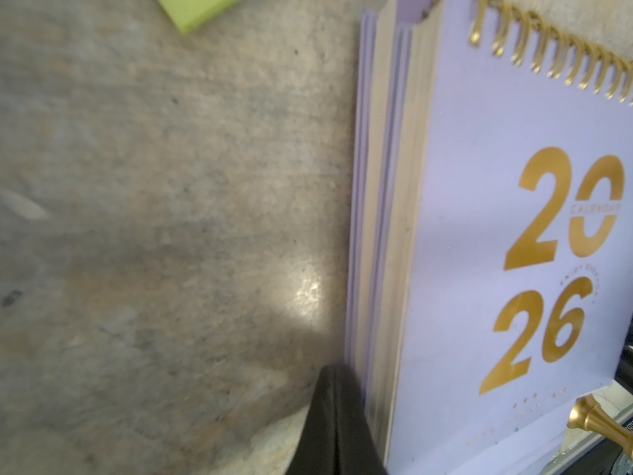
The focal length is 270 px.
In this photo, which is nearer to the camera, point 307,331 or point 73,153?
point 73,153

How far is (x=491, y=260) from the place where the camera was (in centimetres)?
7.8

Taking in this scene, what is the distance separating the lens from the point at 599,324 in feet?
0.390

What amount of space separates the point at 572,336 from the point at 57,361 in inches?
7.12

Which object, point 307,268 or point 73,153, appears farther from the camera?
point 307,268

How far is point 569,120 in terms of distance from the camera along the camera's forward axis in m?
0.074

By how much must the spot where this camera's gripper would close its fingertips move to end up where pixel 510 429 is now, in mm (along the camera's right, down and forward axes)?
(79, 31, 17)

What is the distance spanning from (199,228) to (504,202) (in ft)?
0.280

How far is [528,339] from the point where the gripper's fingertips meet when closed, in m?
0.075

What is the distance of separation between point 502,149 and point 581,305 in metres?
0.090

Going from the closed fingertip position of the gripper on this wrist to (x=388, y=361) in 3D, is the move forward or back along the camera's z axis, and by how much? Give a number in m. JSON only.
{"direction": "back", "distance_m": 0.019}

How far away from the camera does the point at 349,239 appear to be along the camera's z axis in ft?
0.282

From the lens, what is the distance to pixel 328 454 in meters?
0.062

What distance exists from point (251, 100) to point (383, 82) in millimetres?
33

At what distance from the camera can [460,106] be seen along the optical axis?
0.196 ft

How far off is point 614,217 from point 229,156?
146mm

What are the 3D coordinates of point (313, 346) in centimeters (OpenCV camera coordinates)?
(-0.1, 3.5, 9.3)

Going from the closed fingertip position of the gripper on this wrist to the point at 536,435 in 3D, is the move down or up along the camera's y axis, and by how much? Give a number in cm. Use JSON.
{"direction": "down", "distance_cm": 4.7}

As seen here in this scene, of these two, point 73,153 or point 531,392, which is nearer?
point 73,153

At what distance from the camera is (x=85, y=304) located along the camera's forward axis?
67mm

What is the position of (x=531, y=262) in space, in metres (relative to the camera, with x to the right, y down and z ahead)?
(0.074, 0.008, 0.086)

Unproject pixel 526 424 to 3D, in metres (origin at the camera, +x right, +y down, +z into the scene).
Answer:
(0.099, 0.082, 0.120)

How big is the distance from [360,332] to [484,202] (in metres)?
0.052

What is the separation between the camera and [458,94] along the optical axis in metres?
0.059

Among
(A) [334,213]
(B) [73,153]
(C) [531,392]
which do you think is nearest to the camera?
(B) [73,153]

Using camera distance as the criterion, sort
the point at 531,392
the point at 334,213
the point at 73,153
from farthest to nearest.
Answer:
the point at 531,392, the point at 334,213, the point at 73,153

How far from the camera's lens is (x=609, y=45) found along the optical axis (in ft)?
0.369
